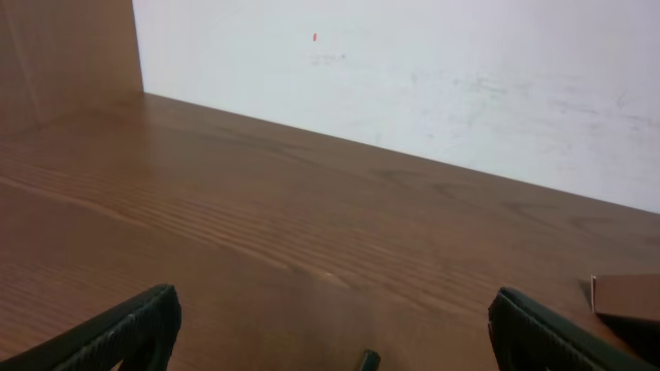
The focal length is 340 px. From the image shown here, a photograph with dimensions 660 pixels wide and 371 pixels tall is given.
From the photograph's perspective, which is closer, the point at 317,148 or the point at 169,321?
the point at 169,321

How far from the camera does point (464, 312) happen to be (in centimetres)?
31.9

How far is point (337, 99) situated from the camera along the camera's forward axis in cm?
60.7

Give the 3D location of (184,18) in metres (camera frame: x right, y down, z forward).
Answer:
(-0.276, -0.313, 0.617)

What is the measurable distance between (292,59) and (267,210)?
0.32 metres

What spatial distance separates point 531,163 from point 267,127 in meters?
0.47

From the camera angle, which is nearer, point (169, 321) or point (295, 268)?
point (169, 321)

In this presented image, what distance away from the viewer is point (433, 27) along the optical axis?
513 millimetres

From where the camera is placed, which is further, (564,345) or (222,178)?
(222,178)

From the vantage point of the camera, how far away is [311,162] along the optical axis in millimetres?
543

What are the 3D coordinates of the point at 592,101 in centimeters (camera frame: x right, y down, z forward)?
(39.1, -12.8, 49.9)

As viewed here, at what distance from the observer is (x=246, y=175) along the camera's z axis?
1.570 feet

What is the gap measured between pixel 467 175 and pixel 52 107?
27.50 inches

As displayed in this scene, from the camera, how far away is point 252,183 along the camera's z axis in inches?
18.28

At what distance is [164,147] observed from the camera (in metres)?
0.52

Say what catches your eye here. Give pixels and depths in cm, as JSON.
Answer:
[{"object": "box", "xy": [624, 297], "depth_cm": 31.5}, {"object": "pale wall", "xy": [414, 71], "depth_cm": 54.9}]

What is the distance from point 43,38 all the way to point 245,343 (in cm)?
56.3

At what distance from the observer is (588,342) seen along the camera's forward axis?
0.06 metres
